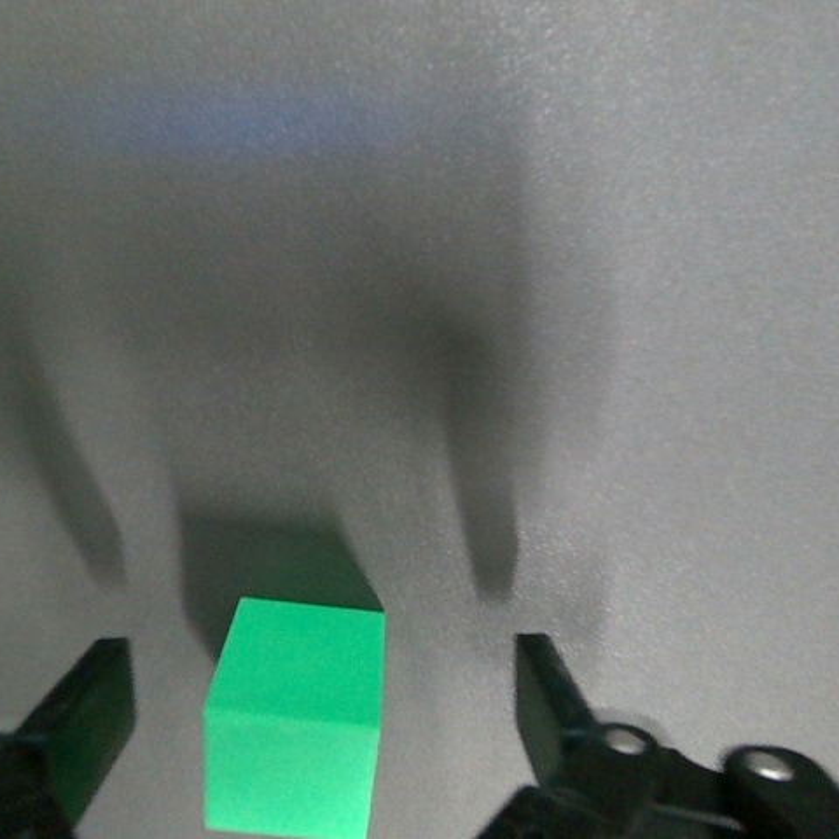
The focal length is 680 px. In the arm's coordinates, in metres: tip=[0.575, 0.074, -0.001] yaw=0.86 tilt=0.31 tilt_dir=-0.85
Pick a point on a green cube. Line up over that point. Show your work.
Green cube: pixel (296, 698)
Where the gripper would land: (326, 683)
Offset right in the image ≈ -0.003 m
Offset up in the image ≈ 0.020 m, after correcting for the viewing angle (in raw pixels, the point is below the landing spot)
Image right, in the arm's axes = (cos(yaw), sin(yaw)) = (cos(0.86), sin(0.86)) = (0.652, 0.758)
Image up, in the arm's axes = (-sin(yaw), cos(yaw)) = (-0.758, 0.652)
Move = offset right · image right + offset up · image up = -0.003 · (0.652, 0.758) + 0.020 · (-0.758, 0.652) = (-0.017, 0.011) m
New position = tip + move = (0.575, 0.074) + (-0.017, 0.011) = (0.558, 0.085) m
Distance to move = √((-0.017)² + 0.011²) = 0.02025 m
Already lined up (within 0.02 m)? 0.02025 ≥ 0.02, so no
